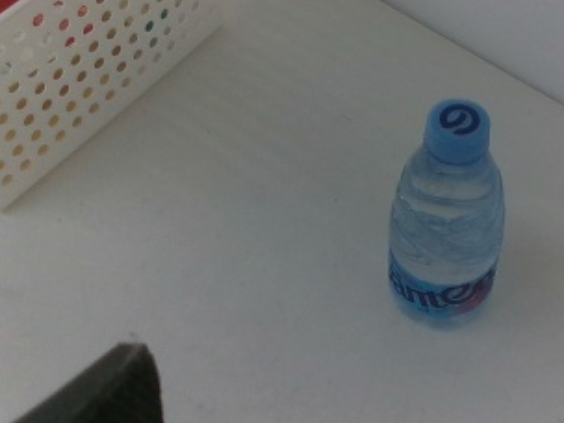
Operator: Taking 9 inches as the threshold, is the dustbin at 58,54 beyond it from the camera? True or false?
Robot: true
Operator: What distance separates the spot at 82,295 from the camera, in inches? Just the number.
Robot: 21.5
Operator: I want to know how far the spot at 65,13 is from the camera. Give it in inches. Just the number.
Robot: 20.5
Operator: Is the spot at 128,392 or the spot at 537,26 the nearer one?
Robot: spot at 128,392
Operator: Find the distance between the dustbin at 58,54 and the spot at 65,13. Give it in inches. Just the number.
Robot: 1.2
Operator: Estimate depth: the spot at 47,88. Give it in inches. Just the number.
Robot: 21.7
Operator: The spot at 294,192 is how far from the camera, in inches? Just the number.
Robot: 23.1
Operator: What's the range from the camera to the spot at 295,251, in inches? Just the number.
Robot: 22.0
